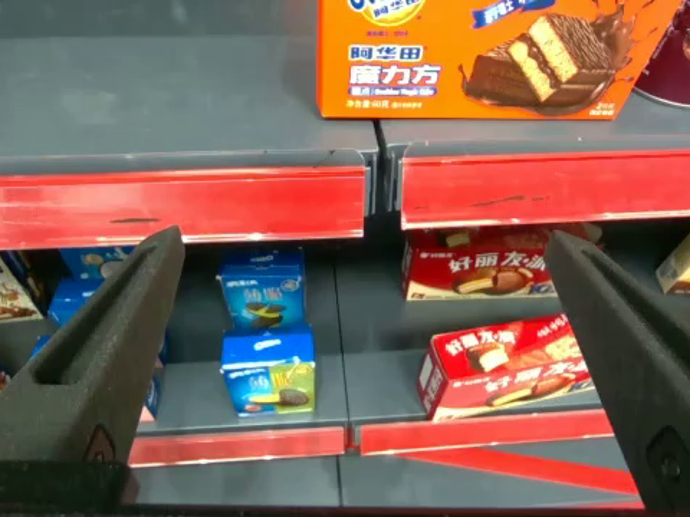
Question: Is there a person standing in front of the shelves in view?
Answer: No, no person is visible in front of the shelves.

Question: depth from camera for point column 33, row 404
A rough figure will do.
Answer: 71 mm

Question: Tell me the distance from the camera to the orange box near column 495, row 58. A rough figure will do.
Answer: 259 mm

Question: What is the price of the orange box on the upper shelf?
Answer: The price of the orange box cannot be determined from the photo.

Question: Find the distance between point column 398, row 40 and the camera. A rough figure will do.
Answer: 249 mm

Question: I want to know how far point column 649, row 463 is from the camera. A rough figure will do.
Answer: 85 mm

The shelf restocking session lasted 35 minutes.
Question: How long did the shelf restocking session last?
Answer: The shelf restocking session lasted 35 minutes.

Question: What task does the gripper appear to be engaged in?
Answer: The gripper appears to be approaching store shelves to pick up or place packaged snacks.

